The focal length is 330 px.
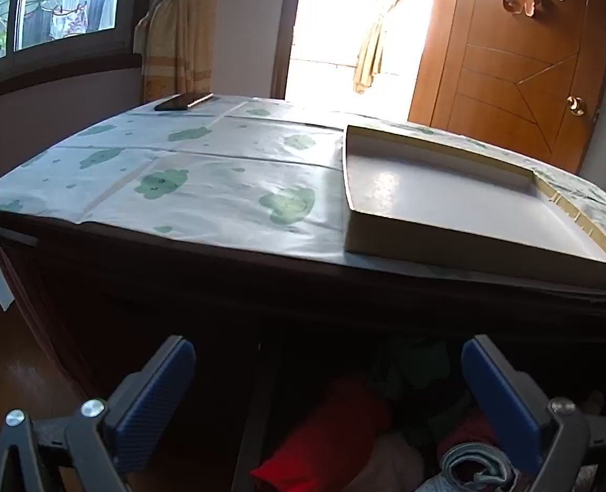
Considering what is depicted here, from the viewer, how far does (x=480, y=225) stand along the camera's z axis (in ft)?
0.943

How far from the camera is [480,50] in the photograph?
1.088 meters

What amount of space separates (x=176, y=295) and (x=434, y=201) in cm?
26.3

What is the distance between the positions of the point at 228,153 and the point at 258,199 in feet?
0.409

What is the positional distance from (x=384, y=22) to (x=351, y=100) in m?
0.902

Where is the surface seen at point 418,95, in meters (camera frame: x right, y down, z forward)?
(0.609, -0.815, 1.529)

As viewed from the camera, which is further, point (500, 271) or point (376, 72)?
point (376, 72)

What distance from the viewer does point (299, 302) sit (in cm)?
21.5

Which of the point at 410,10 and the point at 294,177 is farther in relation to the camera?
the point at 410,10

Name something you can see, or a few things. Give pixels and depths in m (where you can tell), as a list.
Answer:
- open drawer (242, 456)
- tabletop (189, 182): 0.289 m

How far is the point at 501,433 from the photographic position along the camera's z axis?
0.081 m

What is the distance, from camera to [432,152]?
43.7 centimetres

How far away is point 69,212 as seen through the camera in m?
0.225

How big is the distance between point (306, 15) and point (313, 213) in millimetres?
3012

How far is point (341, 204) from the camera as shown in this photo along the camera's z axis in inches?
11.14

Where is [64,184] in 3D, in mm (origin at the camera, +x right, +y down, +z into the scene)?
(-249, -63, 265)

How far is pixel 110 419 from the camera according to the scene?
0.232ft

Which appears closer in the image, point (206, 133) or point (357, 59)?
point (206, 133)
